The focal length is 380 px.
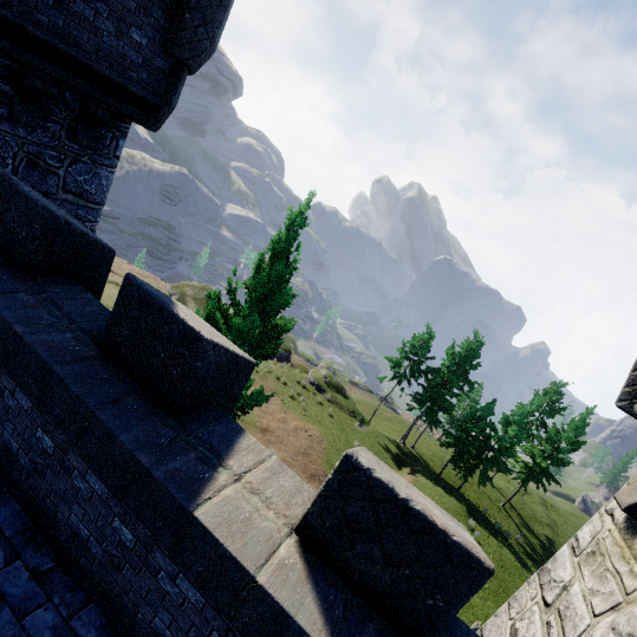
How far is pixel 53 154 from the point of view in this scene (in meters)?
6.82

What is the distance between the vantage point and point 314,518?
3253 millimetres

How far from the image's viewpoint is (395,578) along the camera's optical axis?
2.98 m

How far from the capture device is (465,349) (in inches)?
1433

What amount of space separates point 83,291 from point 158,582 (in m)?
3.89

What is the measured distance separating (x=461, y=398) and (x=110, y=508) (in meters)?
58.2

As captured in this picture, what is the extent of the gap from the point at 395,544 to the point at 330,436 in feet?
102

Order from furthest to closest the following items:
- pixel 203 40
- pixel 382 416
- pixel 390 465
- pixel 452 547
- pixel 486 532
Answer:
pixel 382 416 > pixel 390 465 > pixel 486 532 > pixel 203 40 > pixel 452 547

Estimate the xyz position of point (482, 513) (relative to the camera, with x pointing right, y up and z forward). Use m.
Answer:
(13.51, -16.16, 30.84)

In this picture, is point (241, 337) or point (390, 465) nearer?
point (241, 337)

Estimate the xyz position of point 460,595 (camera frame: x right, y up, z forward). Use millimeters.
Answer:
(1062, -2081, 2777)

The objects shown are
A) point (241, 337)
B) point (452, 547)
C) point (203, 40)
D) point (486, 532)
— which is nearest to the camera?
point (452, 547)

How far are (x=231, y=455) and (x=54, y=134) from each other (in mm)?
6605

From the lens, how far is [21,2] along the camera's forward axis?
5142mm

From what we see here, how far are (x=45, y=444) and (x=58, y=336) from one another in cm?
116

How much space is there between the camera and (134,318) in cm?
405

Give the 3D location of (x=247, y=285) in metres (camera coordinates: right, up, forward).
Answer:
(-2.17, 0.97, 11.55)

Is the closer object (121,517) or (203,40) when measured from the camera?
(121,517)

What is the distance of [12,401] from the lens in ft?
13.1

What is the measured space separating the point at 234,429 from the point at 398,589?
2227mm

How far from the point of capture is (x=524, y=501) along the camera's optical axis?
4196 centimetres

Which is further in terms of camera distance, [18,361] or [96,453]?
[18,361]

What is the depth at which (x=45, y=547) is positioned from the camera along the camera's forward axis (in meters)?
3.75
